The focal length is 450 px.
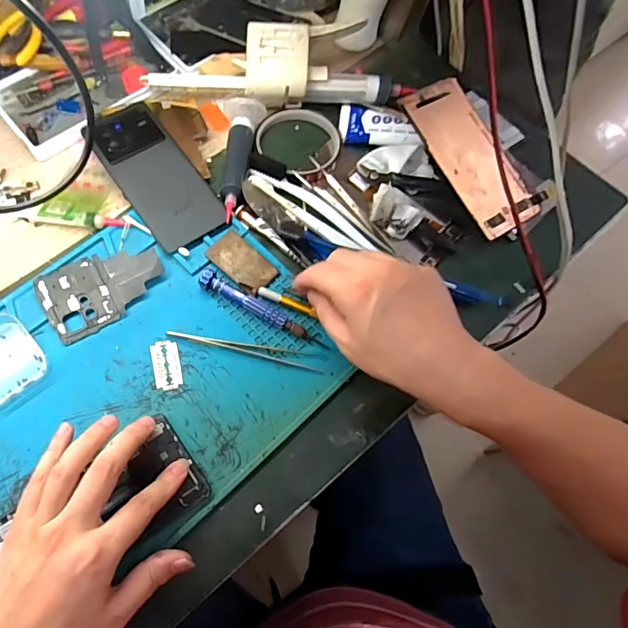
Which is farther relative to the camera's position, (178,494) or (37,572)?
(178,494)

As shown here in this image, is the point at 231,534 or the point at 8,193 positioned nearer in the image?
the point at 231,534

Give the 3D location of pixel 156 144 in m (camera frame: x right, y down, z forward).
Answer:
(-0.158, -0.164, 0.437)

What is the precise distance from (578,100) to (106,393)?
2663 mm

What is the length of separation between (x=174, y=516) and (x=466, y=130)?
44.5 cm

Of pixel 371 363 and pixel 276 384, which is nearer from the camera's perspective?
pixel 371 363

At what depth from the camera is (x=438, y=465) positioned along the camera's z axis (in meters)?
1.17

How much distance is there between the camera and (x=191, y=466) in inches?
12.76

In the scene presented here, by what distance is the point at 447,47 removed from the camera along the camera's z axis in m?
0.56

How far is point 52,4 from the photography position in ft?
1.54

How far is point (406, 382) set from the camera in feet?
1.04

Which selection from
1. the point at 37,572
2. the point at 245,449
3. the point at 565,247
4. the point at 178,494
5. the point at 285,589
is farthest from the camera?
the point at 285,589

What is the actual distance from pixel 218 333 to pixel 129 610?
0.699 ft

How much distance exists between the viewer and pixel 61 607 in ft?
0.75

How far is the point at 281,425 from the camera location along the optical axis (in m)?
0.36

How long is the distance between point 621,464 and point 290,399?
21.8 centimetres

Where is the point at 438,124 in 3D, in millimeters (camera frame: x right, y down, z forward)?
(112, -179, 484)

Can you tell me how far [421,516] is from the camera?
0.58 meters

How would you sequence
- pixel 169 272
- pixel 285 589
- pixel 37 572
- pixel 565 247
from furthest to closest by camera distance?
pixel 285 589 → pixel 565 247 → pixel 169 272 → pixel 37 572

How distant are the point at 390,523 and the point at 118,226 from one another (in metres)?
0.47

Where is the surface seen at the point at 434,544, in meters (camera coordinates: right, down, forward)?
(0.140, 0.284, 0.571)

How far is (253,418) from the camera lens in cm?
35.7

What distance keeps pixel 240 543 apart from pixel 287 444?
0.08 metres
